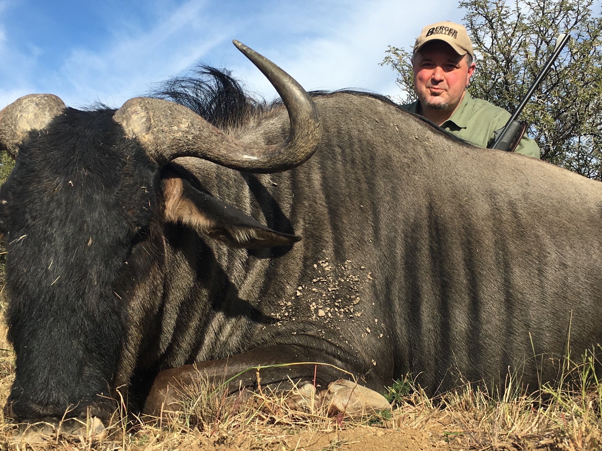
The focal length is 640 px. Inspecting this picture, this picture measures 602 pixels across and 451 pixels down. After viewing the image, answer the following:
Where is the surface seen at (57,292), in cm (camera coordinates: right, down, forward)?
(-105, 29, 283)

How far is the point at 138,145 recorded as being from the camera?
328 cm

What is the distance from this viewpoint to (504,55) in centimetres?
992

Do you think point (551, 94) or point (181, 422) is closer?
point (181, 422)

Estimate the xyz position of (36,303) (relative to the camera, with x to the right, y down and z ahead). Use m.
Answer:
(-1.14, 0.33, 2.84)

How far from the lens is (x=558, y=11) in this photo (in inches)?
391

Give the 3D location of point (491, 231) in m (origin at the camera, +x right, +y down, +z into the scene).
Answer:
(1.24, 0.04, 4.11)

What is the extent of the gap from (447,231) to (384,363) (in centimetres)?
97

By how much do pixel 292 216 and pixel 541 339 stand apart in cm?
175

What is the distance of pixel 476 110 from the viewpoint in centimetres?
691

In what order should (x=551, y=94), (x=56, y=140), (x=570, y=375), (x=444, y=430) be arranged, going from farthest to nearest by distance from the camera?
1. (x=551, y=94)
2. (x=570, y=375)
3. (x=56, y=140)
4. (x=444, y=430)

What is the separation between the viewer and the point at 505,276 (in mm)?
4033

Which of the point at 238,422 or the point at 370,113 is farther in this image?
the point at 370,113

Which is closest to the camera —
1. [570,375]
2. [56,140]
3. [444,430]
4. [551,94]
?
[444,430]

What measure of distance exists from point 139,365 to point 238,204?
1055mm

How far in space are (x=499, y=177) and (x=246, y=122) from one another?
1.79 meters

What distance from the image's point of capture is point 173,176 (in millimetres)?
3399

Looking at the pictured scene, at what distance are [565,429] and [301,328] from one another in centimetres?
160

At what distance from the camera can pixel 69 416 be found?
2.69 m

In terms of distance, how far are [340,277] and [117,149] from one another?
1.40 m

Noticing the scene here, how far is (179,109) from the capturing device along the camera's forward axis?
342cm

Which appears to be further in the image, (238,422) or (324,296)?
(324,296)

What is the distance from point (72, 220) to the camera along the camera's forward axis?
2.94 meters
